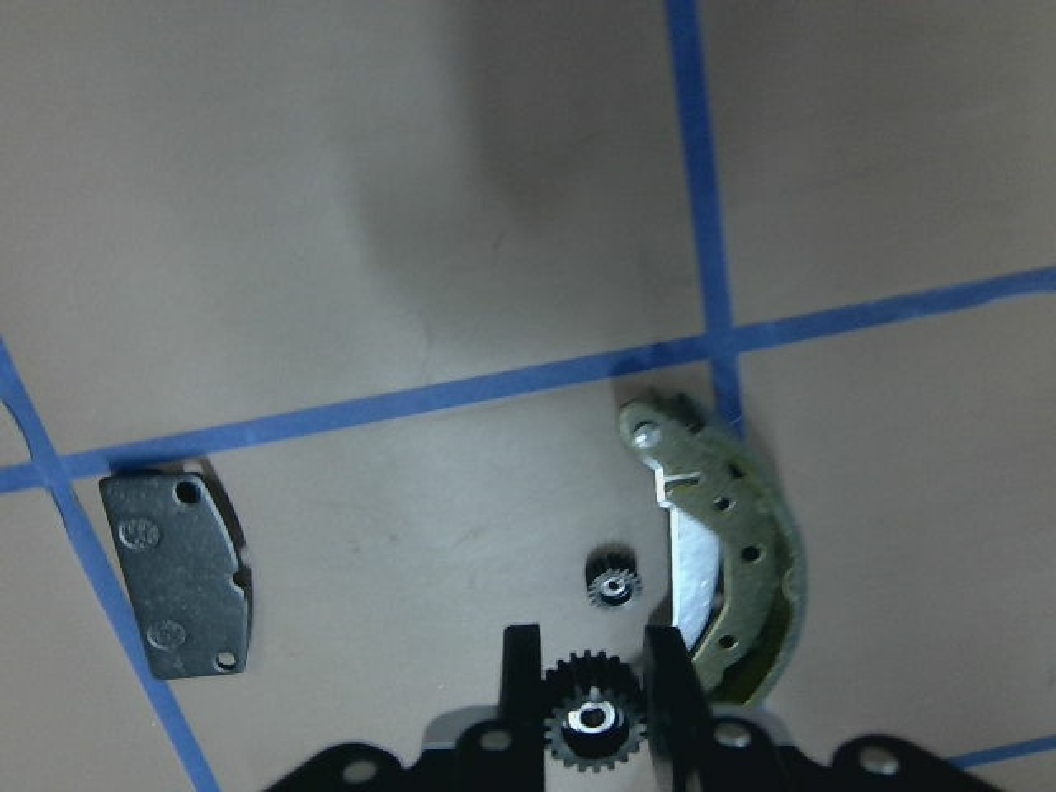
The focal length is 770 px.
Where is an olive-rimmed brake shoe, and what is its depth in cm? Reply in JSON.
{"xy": [728, 560], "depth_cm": 28.5}
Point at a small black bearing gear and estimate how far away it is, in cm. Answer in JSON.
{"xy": [588, 720], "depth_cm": 15.6}
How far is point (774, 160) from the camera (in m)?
0.254
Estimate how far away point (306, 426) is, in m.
0.282
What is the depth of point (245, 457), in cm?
28.5
